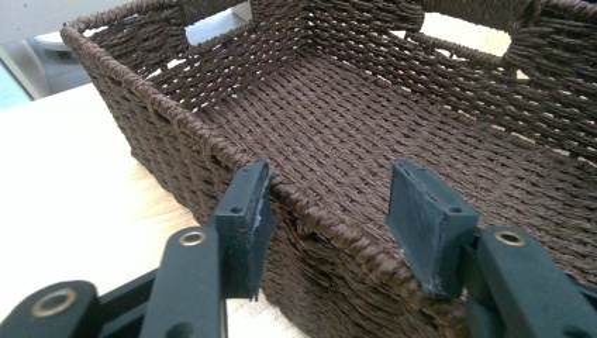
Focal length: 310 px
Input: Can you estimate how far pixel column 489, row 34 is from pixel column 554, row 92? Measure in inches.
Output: 9.7 inches.
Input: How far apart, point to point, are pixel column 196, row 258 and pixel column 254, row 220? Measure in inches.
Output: 0.8 inches.
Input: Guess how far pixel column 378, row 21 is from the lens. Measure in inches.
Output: 12.9 inches.
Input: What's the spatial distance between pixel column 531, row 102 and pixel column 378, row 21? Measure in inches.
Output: 6.6 inches.
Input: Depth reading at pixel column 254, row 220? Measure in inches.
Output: 3.1 inches.
